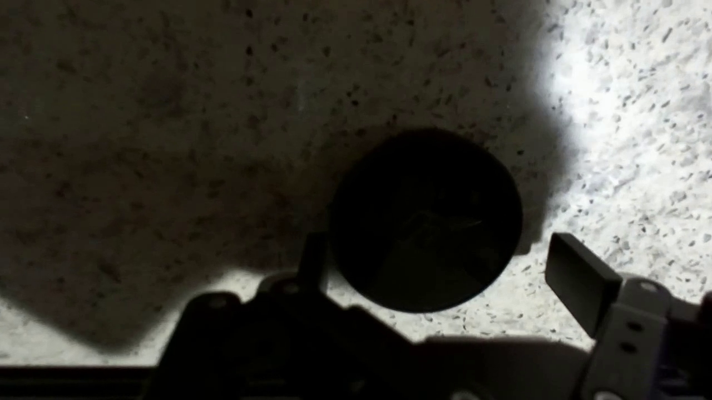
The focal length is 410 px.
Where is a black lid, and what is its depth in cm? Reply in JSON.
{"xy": [423, 222], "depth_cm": 15.7}
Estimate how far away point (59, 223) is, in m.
0.158
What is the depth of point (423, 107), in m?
0.151
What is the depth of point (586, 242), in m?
0.178
